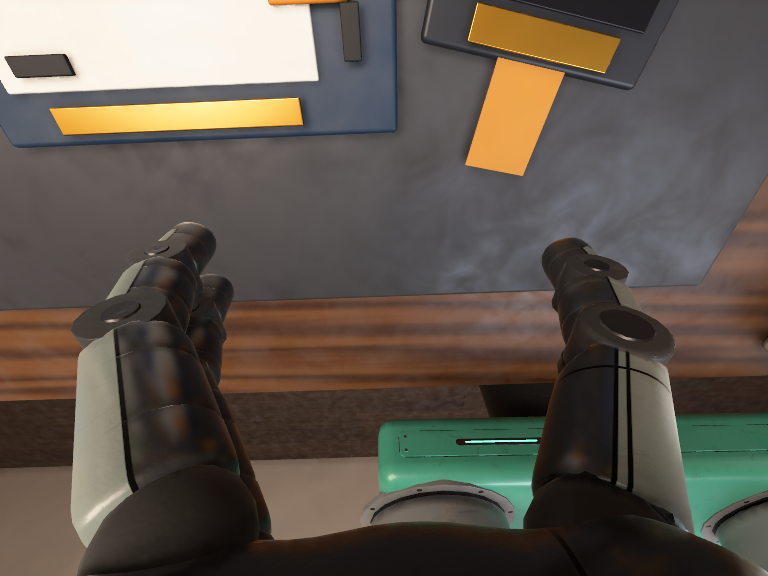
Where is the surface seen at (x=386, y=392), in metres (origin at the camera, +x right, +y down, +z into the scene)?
(0.013, 0.530, 1.568)

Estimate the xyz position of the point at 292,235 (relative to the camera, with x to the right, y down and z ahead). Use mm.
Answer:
(-86, -49, 290)

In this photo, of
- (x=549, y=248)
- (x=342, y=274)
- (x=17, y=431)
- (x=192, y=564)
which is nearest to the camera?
(x=192, y=564)

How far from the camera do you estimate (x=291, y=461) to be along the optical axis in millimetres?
1891

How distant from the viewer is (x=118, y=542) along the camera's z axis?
34mm

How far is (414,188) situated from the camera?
268mm

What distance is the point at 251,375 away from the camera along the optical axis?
41.2cm

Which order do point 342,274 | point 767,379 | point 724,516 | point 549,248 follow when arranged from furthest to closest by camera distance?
point 767,379
point 724,516
point 342,274
point 549,248

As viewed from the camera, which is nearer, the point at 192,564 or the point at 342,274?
the point at 192,564

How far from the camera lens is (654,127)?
0.244 metres

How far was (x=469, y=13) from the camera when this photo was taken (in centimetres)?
19.9

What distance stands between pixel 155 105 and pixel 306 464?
2.064 m

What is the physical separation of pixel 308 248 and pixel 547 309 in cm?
27.5

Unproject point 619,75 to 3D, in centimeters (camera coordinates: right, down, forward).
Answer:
(16.6, -15.0, 21.8)

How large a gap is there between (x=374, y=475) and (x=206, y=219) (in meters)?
1.917

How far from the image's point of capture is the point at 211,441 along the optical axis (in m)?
0.046

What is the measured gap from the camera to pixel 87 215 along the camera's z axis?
27.8 centimetres

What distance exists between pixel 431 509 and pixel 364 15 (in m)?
0.424

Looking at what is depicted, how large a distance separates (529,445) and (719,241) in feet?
0.915

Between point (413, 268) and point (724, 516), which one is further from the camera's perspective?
point (724, 516)

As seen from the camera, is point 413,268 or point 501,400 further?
point 501,400

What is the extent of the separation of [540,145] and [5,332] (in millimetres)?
610

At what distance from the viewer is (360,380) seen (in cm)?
41.9
